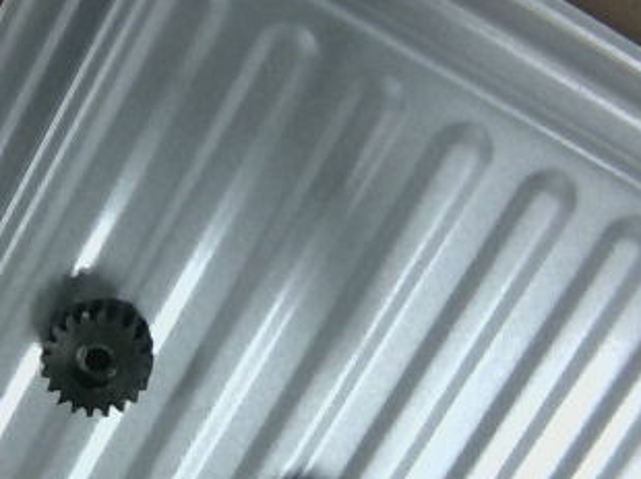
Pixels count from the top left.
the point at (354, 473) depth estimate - 20.5 cm
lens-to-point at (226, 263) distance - 19.2 cm
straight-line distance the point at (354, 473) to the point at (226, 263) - 5.3 cm
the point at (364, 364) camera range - 20.1 cm
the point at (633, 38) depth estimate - 19.8 cm
